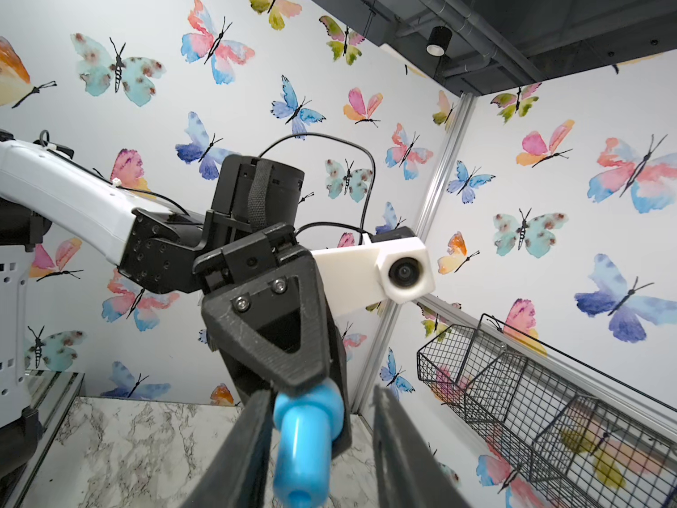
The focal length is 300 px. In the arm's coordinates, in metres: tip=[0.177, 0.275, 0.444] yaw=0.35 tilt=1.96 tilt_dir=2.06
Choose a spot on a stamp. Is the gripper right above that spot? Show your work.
Stamp: at (303, 441)
Where the gripper would land: (316, 409)
Gap right in the picture ≈ -0.002 m
Gap up in the picture ≈ -0.008 m
Picture right, in the arm's axes = (cos(yaw), sin(yaw)) = (cos(0.35), sin(0.35)) = (0.939, 0.343)
Picture up, in the arm's axes = (-sin(yaw), cos(yaw)) = (-0.343, 0.939)
Move = gap right * picture right + gap up * picture up = -0.002 * (0.939, 0.343) + (-0.008) * (-0.343, 0.939) = (0.001, -0.008) m
New position = tip + move = (0.177, 0.275) + (0.001, -0.008) = (0.178, 0.267) m
Length of the move = sqrt(0.001^2 + (-0.008)^2) = 0.008 m
Lined up (within 0.02 m)? 0.008 < 0.02, so yes
